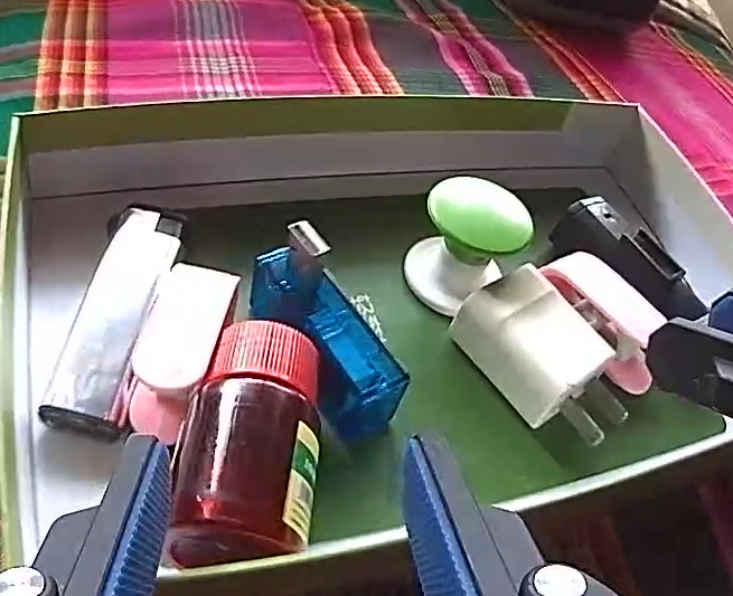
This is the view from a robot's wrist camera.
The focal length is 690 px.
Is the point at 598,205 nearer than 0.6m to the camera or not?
yes
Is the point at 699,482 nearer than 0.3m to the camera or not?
yes
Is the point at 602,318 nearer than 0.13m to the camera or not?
no
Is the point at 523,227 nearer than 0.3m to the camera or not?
yes
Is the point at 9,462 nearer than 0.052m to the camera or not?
no
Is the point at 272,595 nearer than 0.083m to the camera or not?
no
